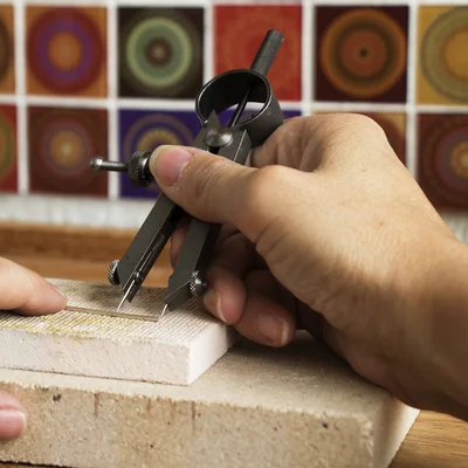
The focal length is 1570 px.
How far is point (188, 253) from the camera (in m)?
0.503
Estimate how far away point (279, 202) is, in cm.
46.5
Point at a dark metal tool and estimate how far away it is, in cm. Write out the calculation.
Location: (210, 142)
Edges: (118, 308), (275, 32)
Apparent span = √((275 - 118)² + (308 - 32)²) = 318 px
True span ≈ 10.5 cm
Distance = focal length · true span / apparent span = 1570 · 10.5 / 318 = 51.8 cm
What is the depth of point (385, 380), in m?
0.467
